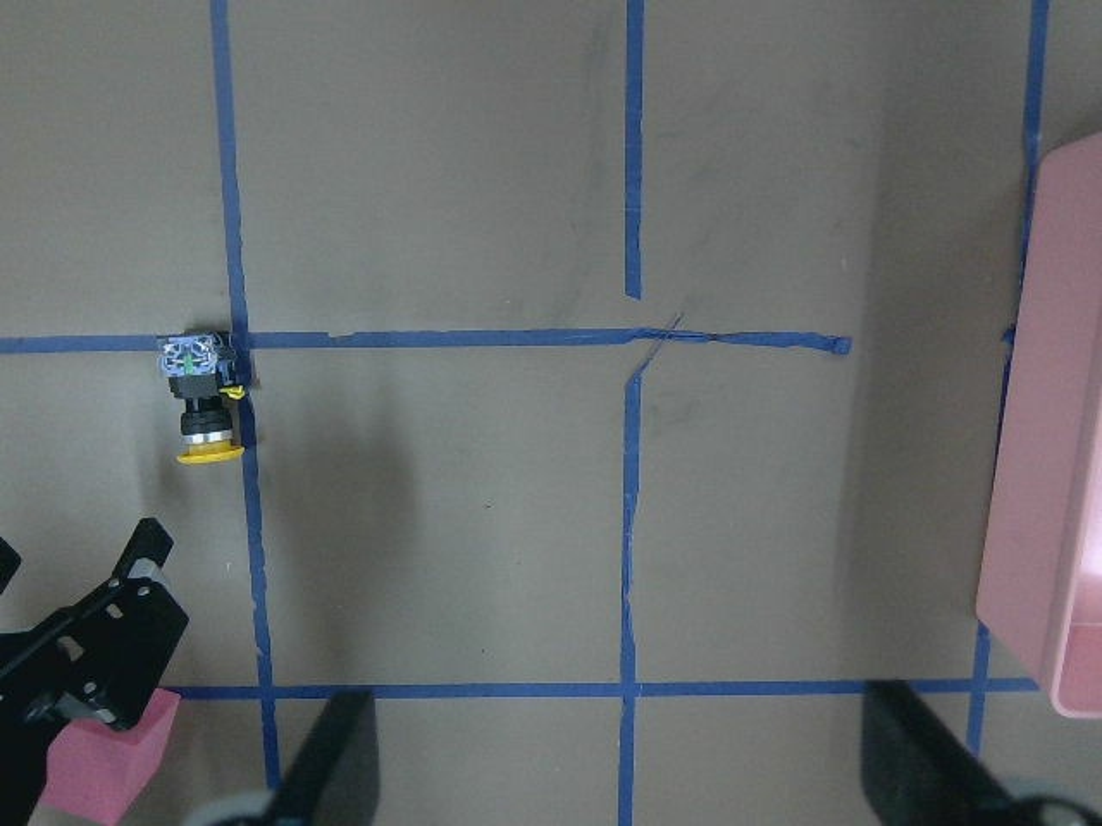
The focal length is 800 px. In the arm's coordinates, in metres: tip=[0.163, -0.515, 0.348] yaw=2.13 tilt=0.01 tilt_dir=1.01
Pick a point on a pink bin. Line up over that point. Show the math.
Pink bin: at (1039, 603)
Going straight down, the gripper lands at: (575, 445)
Gap right in the picture ~ 0.256 m
Gap up in the picture ~ -0.087 m
Picture right, in the arm's axes = (cos(yaw), sin(yaw)) = (cos(2.13), sin(2.13)) = (-0.531, 0.848)
Picture up, in the arm's axes = (-sin(yaw), cos(yaw)) = (-0.848, -0.531)
Move = gap right * picture right + gap up * picture up = 0.256 * (-0.531, 0.848) + (-0.087) * (-0.848, -0.531) = (-0.062, 0.263) m
New position = tip + move = (0.163, -0.515) + (-0.062, 0.263) = (0.101, -0.252) m
Distance to move = sqrt((-0.062)**2 + 0.263**2) = 0.270 m
Already lined up (within 0.02 m)? 0.270 >= 0.02, so no
